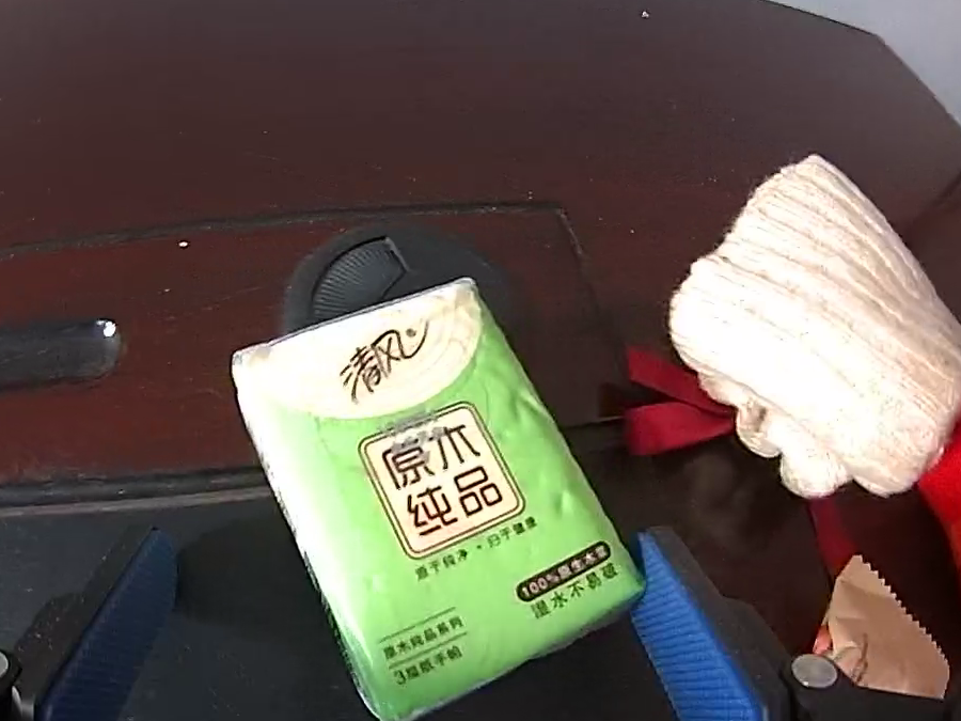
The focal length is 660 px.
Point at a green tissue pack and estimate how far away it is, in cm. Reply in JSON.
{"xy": [457, 541], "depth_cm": 10.2}
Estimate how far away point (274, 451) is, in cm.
10.8
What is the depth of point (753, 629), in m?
0.08
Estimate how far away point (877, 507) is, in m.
0.14
